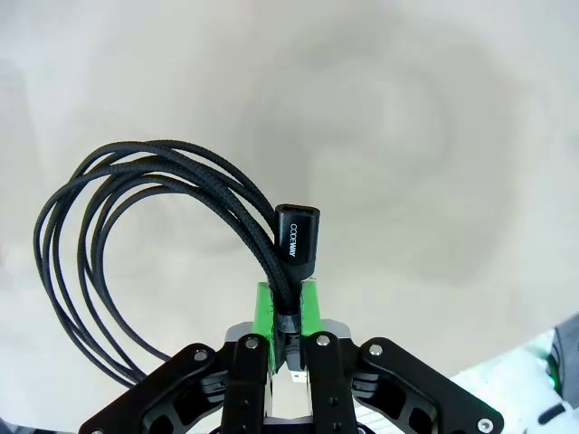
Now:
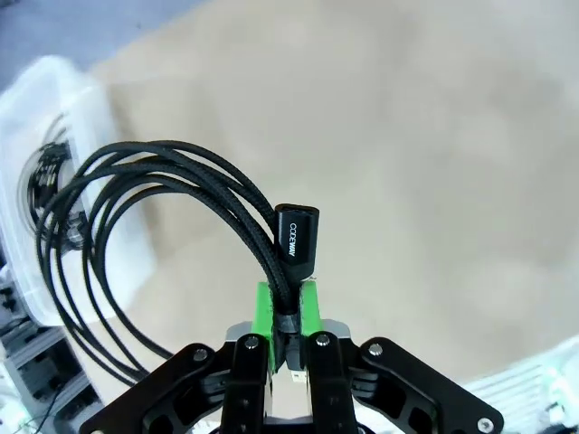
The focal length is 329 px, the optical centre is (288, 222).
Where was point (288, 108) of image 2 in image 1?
[87, 82]
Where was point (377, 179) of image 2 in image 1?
hidden
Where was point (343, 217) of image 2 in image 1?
[150, 217]
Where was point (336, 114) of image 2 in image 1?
[138, 83]
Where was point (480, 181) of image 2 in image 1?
[342, 166]
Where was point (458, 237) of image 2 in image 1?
hidden
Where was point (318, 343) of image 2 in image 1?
on the gripper
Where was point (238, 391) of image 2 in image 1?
on the gripper
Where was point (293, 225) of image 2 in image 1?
moved
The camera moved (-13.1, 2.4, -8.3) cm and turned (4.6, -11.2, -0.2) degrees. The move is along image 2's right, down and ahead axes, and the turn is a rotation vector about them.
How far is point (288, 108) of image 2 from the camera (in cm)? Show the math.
In image 1: (87, 82)
Lens distortion: too large to triangulate
Estimated depth ≈ 36.4 cm
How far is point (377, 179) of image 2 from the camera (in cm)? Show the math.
In image 1: hidden, so can't triangulate
Estimated depth ≈ 36.3 cm
